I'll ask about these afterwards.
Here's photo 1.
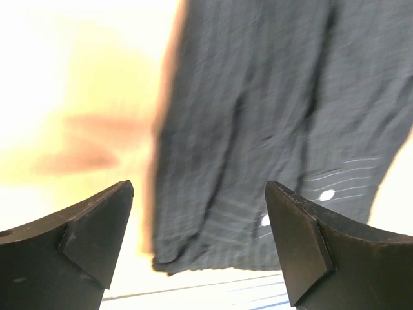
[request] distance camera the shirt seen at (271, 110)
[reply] 180 mm.
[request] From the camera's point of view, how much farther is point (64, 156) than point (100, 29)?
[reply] 24 mm.
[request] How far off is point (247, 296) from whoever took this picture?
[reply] 322 mm.
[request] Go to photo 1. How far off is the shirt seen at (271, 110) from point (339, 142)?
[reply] 91 mm.
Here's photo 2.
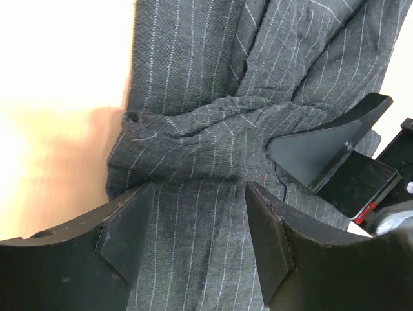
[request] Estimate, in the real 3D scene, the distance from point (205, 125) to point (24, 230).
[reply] 109 mm.
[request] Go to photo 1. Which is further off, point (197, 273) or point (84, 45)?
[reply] Point (197, 273).
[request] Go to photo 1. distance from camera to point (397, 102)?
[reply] 236 mm.
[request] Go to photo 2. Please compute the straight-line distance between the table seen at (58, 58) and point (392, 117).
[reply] 375 mm.
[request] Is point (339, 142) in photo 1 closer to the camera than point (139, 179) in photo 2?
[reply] No.
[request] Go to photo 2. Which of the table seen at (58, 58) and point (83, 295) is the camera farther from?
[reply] The table seen at (58, 58).
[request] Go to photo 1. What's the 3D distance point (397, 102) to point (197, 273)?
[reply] 256 mm.
